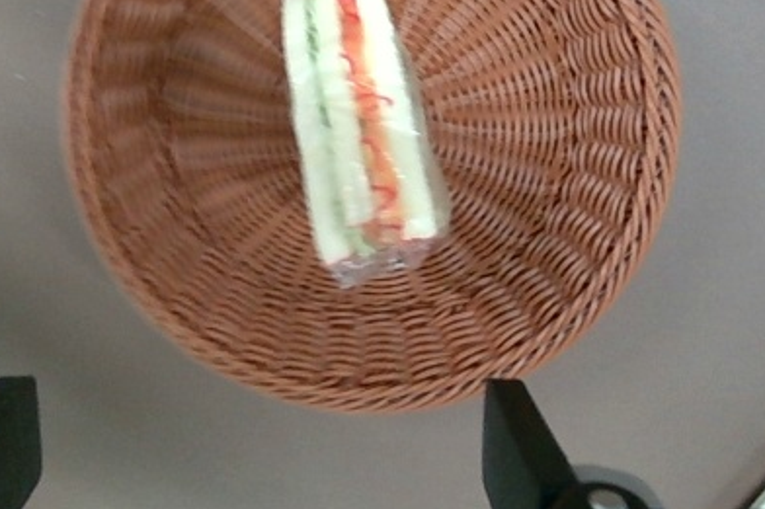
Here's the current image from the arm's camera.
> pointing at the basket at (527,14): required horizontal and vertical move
Right by 11.6cm / up by 8.1cm.
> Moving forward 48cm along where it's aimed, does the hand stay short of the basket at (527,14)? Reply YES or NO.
NO.
